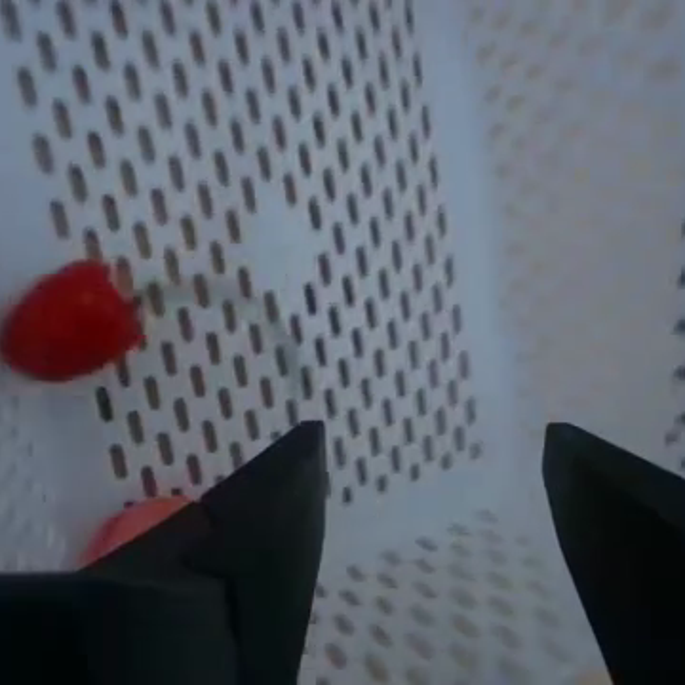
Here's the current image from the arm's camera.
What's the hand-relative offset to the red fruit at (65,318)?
8.3 cm left, 1.3 cm up and 3.9 cm forward, gripper frame.

